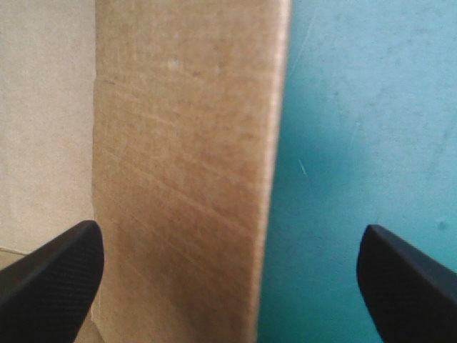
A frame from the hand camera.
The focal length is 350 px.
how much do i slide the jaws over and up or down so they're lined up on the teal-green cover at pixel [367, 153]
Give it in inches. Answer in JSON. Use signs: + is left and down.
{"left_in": -2.8, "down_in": -0.4}

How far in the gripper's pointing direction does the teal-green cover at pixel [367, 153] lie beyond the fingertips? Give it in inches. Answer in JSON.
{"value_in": 2.7}

